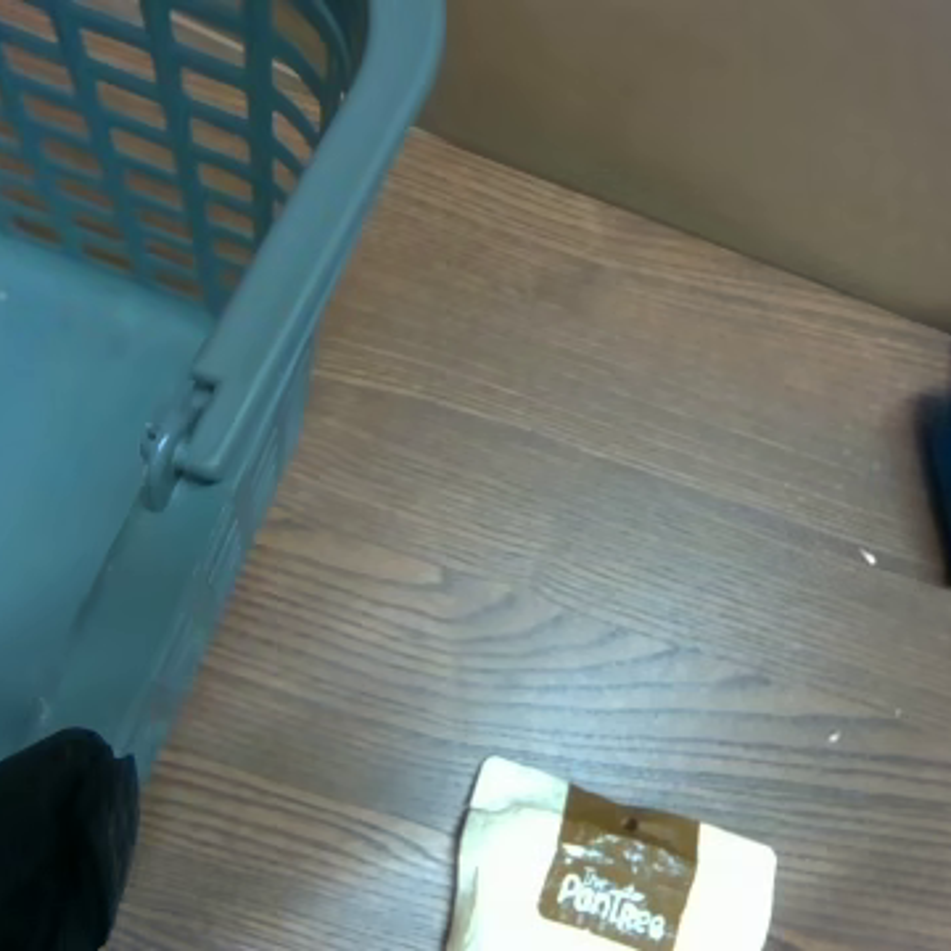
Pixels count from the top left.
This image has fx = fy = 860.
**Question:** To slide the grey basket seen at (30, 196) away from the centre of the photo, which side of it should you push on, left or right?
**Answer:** Right.

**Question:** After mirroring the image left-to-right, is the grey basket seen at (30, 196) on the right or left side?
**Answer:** Right.

